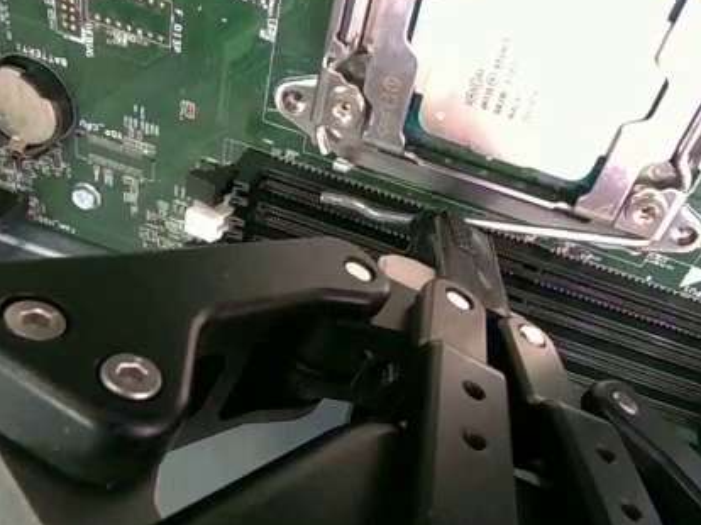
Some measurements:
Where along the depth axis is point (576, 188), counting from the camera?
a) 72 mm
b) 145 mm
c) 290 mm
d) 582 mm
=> b
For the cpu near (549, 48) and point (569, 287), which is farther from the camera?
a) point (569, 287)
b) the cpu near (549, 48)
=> a
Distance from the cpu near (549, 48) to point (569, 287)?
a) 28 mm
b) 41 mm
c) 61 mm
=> c
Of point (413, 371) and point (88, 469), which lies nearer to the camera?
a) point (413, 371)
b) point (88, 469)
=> b
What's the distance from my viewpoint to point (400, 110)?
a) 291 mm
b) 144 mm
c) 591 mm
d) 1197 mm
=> b
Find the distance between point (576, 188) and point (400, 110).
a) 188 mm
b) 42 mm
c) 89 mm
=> b
